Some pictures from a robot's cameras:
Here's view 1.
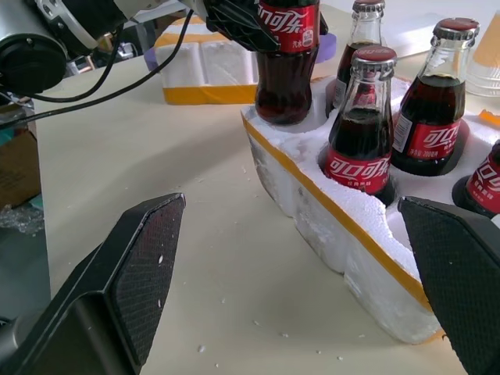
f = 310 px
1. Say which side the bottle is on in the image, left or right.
right
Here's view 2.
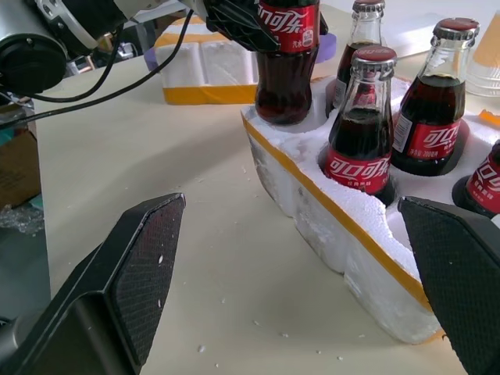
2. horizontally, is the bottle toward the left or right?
right
